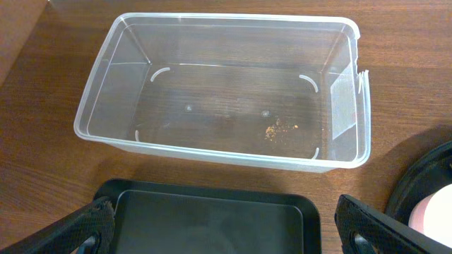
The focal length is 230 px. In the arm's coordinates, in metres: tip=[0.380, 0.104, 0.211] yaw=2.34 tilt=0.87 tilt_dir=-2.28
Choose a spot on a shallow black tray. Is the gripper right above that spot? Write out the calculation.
Shallow black tray: pixel (174, 219)
Where the gripper would land: (245, 220)
Gap right in the picture ≈ -0.093 m
Gap up in the picture ≈ 0.001 m
Picture right, in the arm's axes = (cos(yaw), sin(yaw)) = (cos(2.34), sin(2.34)) = (-0.696, 0.718)
Picture up, in the arm's axes = (-sin(yaw), cos(yaw)) = (-0.718, -0.696)
Move = gap right * picture right + gap up * picture up = -0.093 * (-0.696, 0.718) + 0.001 * (-0.718, -0.696) = (0.064, -0.067) m
New position = tip + move = (0.380, 0.104) + (0.064, -0.067) = (0.444, 0.037) m
Distance to move = sqrt(0.064^2 + (-0.067)^2) = 0.093 m
Lined up (within 0.02 m)? 0.093 >= 0.02, so no
